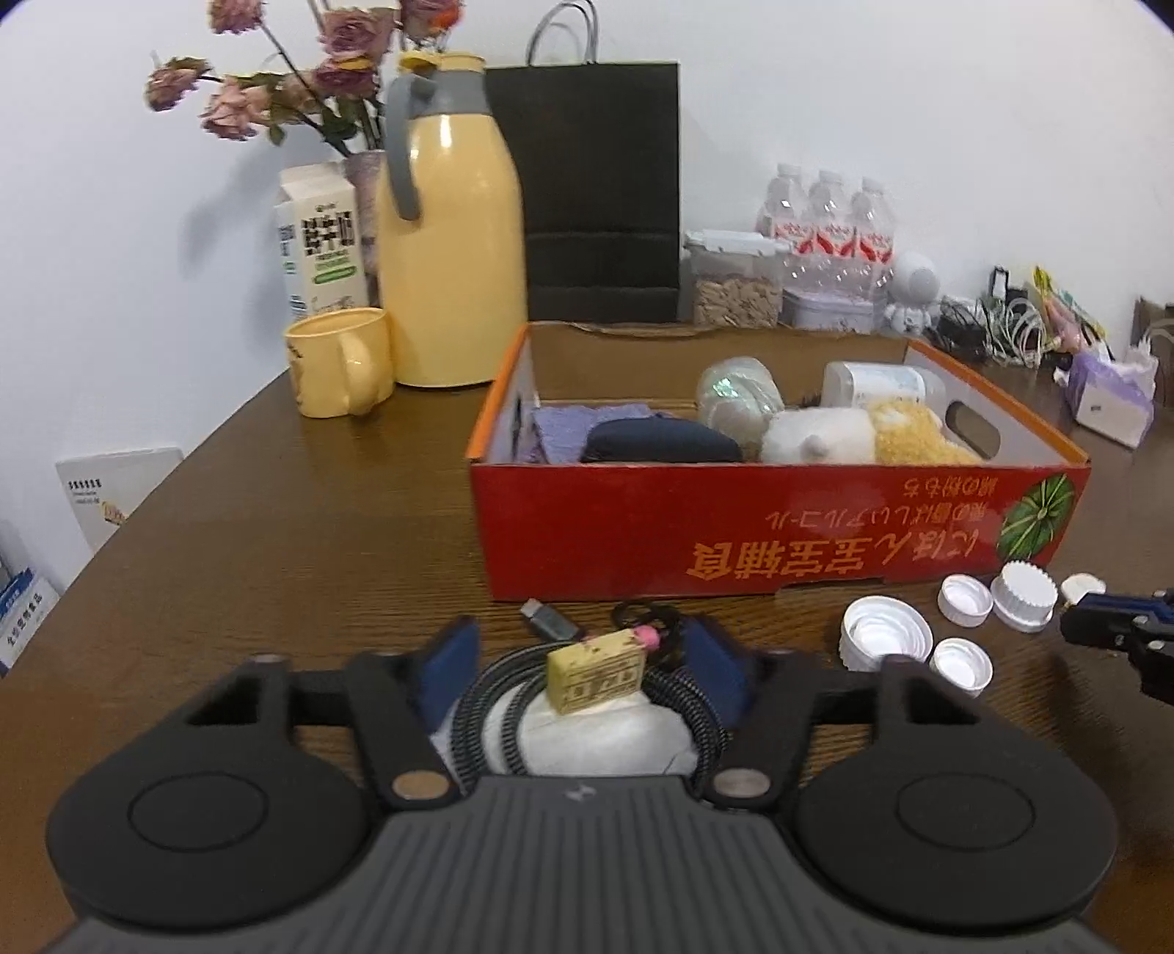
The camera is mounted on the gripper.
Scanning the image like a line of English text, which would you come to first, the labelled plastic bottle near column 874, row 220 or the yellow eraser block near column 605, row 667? the yellow eraser block
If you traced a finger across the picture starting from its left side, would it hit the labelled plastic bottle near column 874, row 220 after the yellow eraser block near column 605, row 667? yes
